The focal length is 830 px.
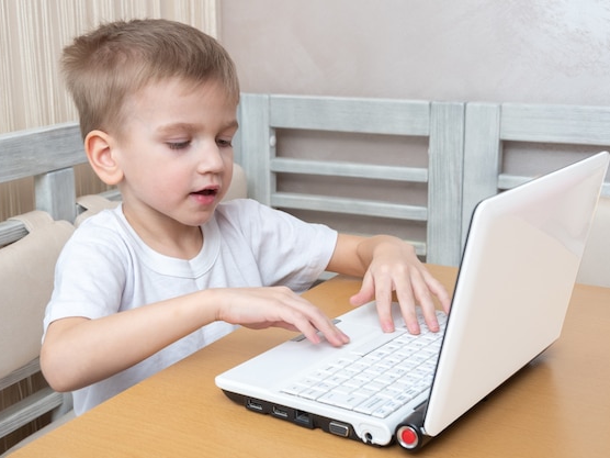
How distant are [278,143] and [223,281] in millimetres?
950

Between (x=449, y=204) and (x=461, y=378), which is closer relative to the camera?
(x=461, y=378)

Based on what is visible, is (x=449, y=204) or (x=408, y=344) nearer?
(x=408, y=344)

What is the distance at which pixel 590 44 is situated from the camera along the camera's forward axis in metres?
1.66

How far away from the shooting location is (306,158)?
202cm

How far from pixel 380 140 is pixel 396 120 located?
4.0 inches

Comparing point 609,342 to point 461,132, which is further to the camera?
point 461,132

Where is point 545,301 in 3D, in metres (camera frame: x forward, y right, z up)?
(0.80, 0.23, -0.07)

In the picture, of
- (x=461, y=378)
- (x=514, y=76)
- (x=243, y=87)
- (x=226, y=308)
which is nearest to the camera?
(x=461, y=378)

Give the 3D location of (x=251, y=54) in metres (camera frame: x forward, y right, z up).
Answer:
(2.01, -0.13, 0.42)

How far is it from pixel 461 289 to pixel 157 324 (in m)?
0.38

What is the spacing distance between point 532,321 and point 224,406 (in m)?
0.30

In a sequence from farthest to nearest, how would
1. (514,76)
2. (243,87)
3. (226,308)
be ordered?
(243,87), (514,76), (226,308)

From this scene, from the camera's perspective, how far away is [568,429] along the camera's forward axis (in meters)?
0.73

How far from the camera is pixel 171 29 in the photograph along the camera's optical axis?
1.11m

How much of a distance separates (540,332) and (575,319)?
0.71ft

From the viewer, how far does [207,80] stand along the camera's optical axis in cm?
105

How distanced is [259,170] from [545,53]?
71 centimetres

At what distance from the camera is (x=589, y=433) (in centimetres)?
72

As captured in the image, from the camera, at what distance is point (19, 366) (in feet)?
4.08

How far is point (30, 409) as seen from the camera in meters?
1.38

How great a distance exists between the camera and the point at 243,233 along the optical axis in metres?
1.24

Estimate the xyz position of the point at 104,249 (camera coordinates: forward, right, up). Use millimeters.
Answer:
(1020, -247, -26)
